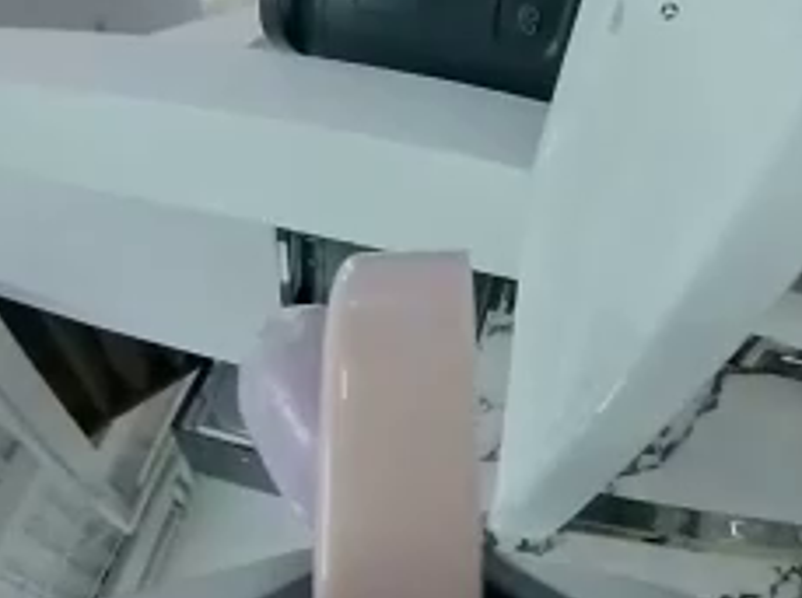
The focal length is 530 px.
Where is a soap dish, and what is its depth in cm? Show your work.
Location: (393, 494)
Edges: (313, 540), (481, 540)
Size in pixels = 481 - 313 = 168 px
Actual size ≈ 2.7 cm
Distance = focal length · actual size / size in pixels = 530 · 2.7 / 168 = 8.5 cm
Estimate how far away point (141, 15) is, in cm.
414.1
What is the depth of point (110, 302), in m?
1.767
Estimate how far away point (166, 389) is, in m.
3.431
